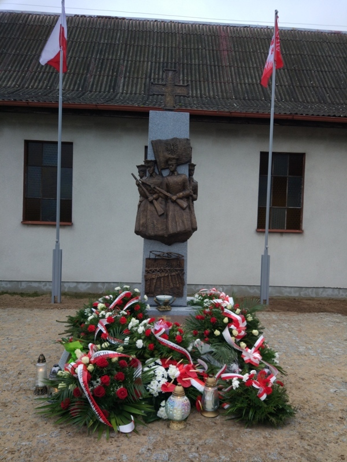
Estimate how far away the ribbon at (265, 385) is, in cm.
305.0
